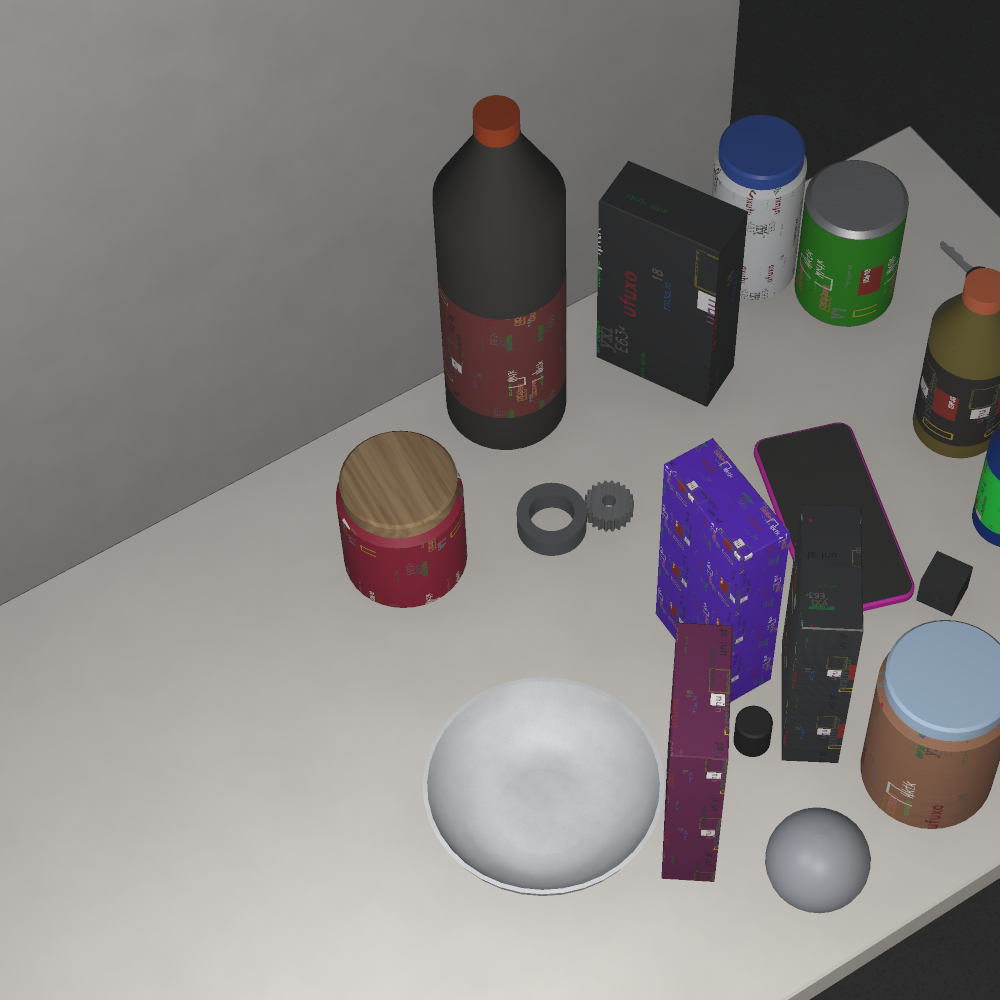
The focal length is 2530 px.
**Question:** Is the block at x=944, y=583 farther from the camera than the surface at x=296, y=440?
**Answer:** No

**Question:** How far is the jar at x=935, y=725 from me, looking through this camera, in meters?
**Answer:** Roughly 1.55 meters

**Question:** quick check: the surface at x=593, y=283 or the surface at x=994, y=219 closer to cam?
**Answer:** The surface at x=994, y=219

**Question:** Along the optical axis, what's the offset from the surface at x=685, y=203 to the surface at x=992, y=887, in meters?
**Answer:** Roughly 0.73 meters

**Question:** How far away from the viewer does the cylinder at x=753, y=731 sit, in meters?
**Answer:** Roughly 1.67 meters

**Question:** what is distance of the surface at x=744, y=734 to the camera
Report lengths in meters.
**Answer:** Roughly 1.67 meters

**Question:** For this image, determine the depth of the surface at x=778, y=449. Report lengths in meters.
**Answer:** Roughly 1.81 meters

